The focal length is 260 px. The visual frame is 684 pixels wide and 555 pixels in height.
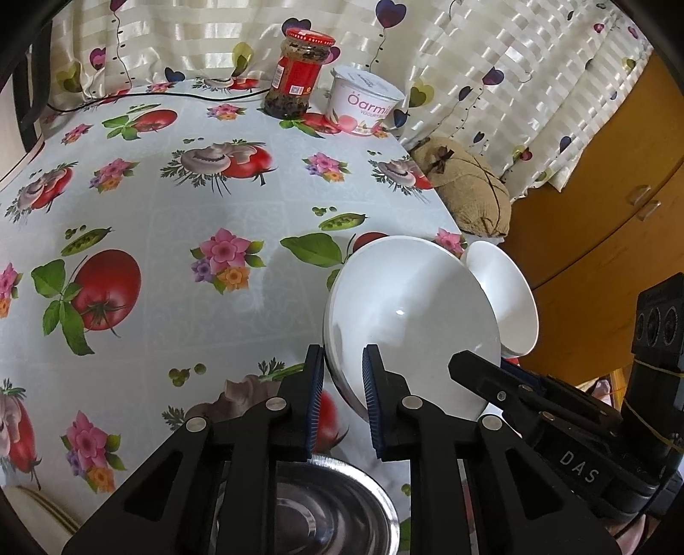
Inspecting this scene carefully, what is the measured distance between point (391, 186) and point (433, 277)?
0.19m

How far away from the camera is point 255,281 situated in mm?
187

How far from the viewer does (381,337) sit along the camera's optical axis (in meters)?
0.16

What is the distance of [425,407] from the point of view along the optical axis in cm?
7.4

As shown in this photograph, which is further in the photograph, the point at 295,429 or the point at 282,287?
the point at 282,287

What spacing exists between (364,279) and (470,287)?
7.2cm

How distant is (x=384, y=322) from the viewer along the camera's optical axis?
16.3 cm

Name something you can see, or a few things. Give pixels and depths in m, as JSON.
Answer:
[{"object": "big white bowl", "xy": [410, 315], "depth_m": 0.168}, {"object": "table", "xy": [171, 238], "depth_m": 0.175}]

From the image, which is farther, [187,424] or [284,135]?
[284,135]

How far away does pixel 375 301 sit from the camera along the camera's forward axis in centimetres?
15.8

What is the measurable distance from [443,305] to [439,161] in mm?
481

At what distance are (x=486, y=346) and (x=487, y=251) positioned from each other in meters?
0.12

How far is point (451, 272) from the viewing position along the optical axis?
161mm

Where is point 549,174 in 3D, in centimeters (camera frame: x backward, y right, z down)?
(-57.1, 65.7, -35.1)

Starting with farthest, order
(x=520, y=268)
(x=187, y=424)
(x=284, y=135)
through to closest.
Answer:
(x=520, y=268), (x=284, y=135), (x=187, y=424)

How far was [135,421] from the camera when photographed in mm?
110

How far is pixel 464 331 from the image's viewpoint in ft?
0.52

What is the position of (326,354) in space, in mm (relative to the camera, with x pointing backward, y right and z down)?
(-112, -6, 29)
